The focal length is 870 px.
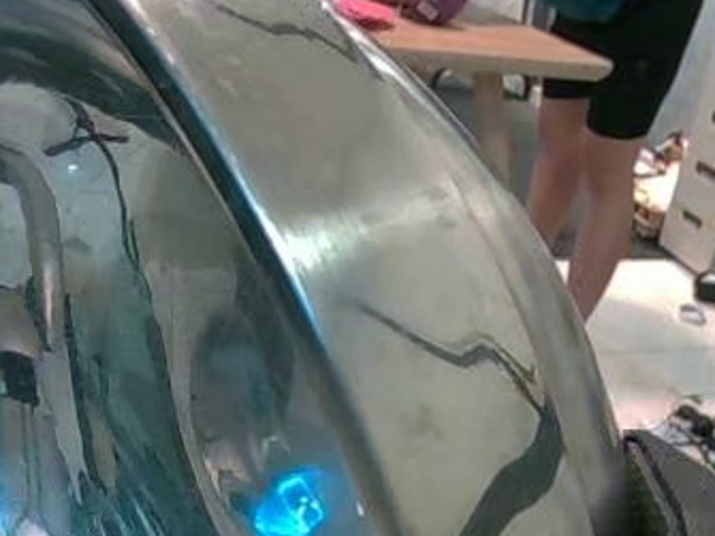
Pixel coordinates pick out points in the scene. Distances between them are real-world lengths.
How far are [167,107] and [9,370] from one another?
0.405ft

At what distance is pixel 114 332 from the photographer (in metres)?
0.158

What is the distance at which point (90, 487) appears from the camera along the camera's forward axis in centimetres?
16.9

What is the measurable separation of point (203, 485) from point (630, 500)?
0.095 metres

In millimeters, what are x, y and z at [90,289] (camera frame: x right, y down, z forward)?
(-46, 4, 157)

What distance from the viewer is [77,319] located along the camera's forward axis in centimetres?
16.1

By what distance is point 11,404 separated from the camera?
172 mm

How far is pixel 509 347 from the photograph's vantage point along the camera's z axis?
6.9 cm

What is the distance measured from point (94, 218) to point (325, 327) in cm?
9.9

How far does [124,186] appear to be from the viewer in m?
0.142

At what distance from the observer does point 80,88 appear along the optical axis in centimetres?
13.2

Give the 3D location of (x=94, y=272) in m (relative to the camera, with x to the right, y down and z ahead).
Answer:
(-0.044, 0.001, 0.154)

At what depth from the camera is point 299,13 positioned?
0.077 meters

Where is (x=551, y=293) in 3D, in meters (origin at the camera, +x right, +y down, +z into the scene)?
(0.018, 0.002, 0.079)

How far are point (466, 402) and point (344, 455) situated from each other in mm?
11

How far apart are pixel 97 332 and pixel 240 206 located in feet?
0.353

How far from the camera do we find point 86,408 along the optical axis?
0.167 metres

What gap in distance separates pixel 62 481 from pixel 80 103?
77 millimetres
